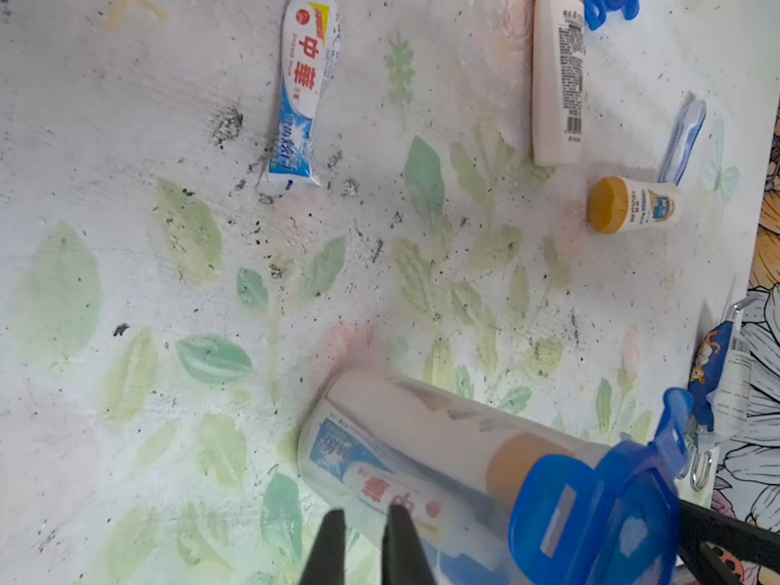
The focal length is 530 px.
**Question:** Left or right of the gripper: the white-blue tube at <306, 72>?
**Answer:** left

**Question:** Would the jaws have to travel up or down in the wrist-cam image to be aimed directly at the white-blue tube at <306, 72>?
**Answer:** up

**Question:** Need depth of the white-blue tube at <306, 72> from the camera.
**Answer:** about 231 millimetres

